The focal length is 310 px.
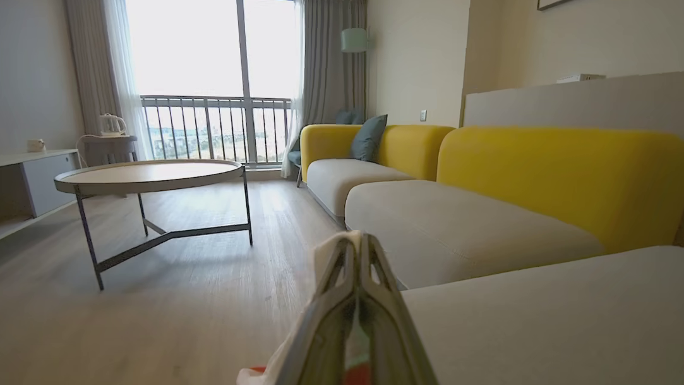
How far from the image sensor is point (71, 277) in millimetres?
1448

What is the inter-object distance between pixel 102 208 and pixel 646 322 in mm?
3146

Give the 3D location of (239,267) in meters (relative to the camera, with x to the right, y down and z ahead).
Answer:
(-0.487, 0.357, 1.514)

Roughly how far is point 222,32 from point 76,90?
57.15 inches

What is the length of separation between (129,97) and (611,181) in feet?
12.252

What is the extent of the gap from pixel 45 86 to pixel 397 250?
3.039 m

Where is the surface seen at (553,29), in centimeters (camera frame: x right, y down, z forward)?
(115.8, -89.3, 163.3)

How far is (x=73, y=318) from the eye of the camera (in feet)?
3.736

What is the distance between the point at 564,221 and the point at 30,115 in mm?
3345

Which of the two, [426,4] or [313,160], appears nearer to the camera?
[426,4]

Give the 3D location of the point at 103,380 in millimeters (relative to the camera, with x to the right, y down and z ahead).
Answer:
(-657, 520, 863)

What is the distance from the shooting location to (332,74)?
11.484ft

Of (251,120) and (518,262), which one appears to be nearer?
(518,262)

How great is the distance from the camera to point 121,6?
2941mm

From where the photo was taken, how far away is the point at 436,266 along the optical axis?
874mm

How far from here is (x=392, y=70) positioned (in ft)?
9.706

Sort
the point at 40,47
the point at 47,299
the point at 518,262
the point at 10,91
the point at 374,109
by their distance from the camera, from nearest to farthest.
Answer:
the point at 518,262, the point at 47,299, the point at 10,91, the point at 40,47, the point at 374,109

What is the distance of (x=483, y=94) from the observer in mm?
1820

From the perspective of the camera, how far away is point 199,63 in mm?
3311

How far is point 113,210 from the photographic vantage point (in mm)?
2475

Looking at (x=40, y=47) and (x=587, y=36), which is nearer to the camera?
(x=587, y=36)

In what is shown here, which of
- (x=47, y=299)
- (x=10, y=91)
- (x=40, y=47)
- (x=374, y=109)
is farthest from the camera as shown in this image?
(x=374, y=109)

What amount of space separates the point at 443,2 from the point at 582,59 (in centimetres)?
106.7
